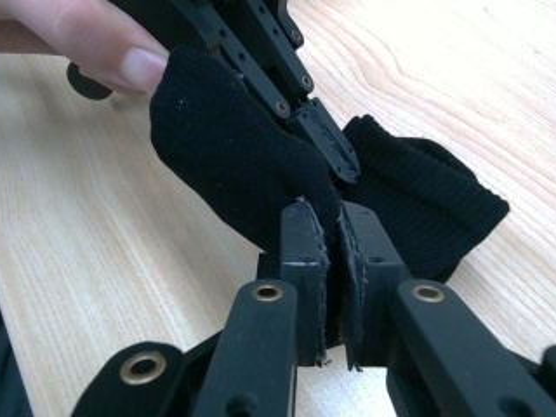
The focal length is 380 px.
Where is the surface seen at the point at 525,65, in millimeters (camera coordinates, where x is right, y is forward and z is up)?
(168, 249, 98)

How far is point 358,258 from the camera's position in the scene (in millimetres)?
78

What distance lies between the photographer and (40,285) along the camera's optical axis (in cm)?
17.0

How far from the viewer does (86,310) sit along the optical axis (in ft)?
0.538

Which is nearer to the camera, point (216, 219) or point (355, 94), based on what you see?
point (216, 219)

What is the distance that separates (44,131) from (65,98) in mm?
27

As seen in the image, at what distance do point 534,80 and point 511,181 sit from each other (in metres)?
0.092

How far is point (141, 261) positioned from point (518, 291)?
0.563 ft

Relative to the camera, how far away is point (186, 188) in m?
0.197

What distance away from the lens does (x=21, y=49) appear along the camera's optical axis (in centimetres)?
16.0

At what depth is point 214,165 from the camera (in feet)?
0.307

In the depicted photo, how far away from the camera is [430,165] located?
15.8 centimetres

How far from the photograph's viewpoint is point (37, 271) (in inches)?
6.83

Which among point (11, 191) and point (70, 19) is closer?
point (70, 19)

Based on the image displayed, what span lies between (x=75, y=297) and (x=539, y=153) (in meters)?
0.250

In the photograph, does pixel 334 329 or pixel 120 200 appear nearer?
pixel 334 329

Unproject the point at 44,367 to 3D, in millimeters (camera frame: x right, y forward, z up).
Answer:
(-92, 152, -63)

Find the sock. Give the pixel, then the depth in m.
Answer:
(245, 157), 0.093 m
